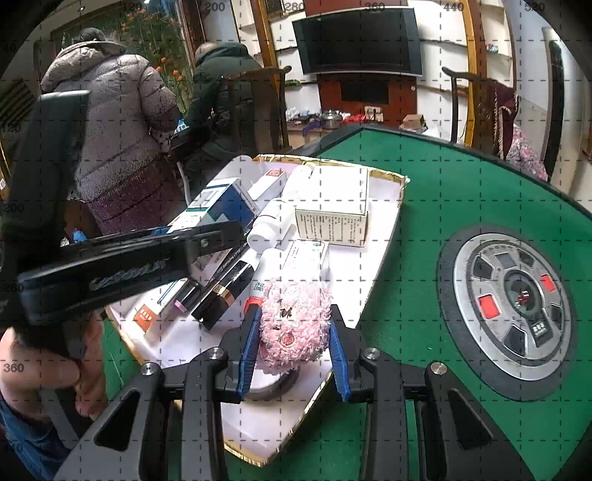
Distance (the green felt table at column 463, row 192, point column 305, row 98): 251.2cm
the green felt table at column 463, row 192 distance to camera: 28.0cm
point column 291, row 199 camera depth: 28.1cm
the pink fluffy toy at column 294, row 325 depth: 10.6cm
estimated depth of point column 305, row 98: 218.5cm
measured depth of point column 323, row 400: 13.4cm
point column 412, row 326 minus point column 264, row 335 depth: 5.6cm
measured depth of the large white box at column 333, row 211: 21.0cm
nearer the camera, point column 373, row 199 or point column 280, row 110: Point column 373, row 199
